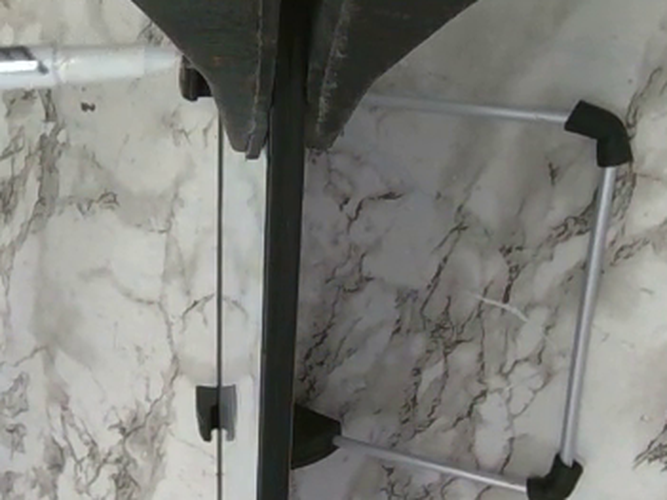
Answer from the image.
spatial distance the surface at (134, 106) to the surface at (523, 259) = 189 mm.
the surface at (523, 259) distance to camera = 316 mm.
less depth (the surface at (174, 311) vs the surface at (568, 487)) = The surface at (568, 487).
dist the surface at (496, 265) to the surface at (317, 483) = 150 mm.
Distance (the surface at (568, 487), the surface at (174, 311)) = 198 mm.
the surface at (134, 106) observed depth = 378 mm.
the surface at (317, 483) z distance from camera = 400 mm.
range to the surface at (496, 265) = 321 mm.
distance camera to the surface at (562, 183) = 301 mm.
